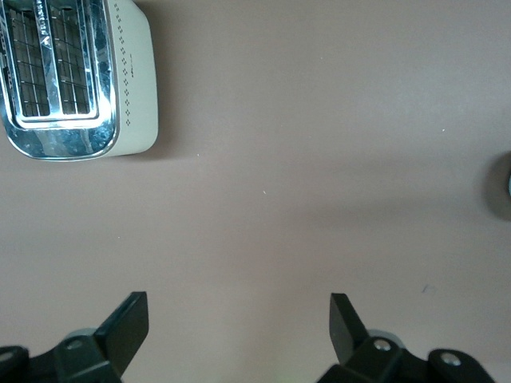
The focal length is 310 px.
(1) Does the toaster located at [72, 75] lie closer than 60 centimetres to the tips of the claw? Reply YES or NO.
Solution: YES
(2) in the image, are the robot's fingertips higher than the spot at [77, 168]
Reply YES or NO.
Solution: NO
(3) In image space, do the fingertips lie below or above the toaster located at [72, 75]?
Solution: below
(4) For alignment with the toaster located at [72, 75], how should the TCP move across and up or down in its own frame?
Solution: 23.6 centimetres left, then 19.9 centimetres up
